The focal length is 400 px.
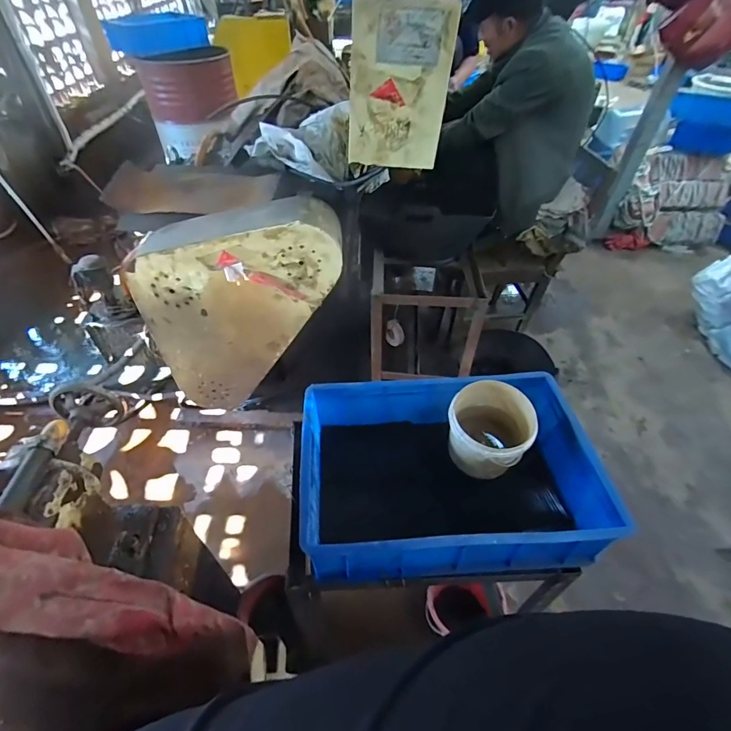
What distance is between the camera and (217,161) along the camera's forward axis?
1.55 meters

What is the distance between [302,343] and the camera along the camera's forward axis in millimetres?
1418

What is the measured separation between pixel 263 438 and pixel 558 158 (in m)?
1.52

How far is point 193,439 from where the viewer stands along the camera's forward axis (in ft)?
5.30

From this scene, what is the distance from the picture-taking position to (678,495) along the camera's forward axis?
155.8cm

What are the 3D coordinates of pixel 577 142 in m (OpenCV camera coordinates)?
(0.759, -0.800, 1.450)

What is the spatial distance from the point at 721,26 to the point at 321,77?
6.378 feet

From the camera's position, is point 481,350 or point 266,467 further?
point 481,350

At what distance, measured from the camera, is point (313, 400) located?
32.55 inches

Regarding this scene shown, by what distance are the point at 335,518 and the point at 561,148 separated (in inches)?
56.45

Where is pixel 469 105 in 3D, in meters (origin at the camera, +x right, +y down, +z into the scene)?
(0.366, -0.921, 1.425)

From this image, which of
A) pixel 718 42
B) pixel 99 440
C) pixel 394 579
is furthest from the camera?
pixel 718 42

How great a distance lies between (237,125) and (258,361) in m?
0.95

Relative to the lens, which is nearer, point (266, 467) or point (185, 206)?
point (185, 206)

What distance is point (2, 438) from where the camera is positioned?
5.420 feet

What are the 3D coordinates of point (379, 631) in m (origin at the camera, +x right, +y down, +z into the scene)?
(0.040, 0.804, 1.207)

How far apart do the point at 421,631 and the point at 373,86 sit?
1.47 metres

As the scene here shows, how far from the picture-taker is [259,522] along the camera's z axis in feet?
4.79

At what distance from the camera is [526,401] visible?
0.77 metres

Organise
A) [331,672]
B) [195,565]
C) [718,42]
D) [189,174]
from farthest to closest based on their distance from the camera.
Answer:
[718,42], [189,174], [195,565], [331,672]

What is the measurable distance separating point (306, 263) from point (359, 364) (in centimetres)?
49.1

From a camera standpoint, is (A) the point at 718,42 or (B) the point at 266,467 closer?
(B) the point at 266,467

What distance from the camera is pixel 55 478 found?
546 millimetres
